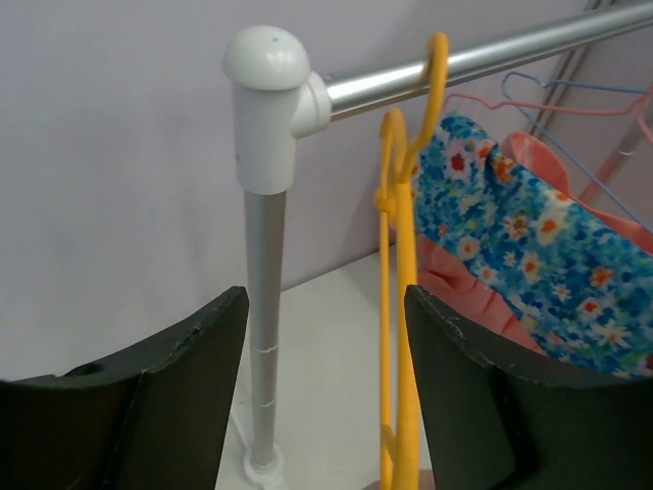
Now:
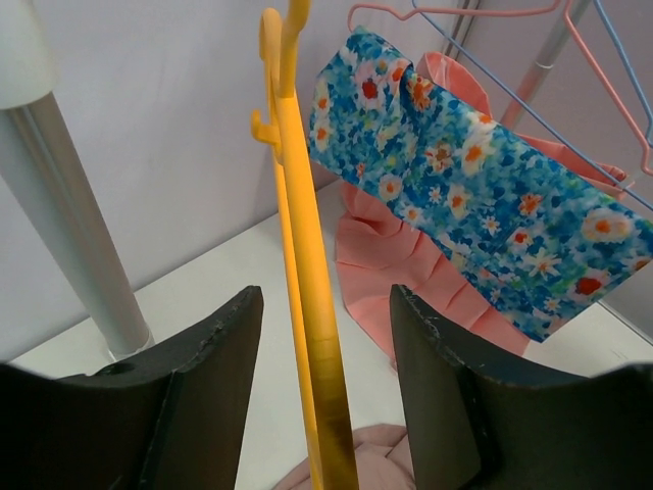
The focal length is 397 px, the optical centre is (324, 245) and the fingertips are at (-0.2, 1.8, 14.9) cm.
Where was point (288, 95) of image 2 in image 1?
[404, 182]
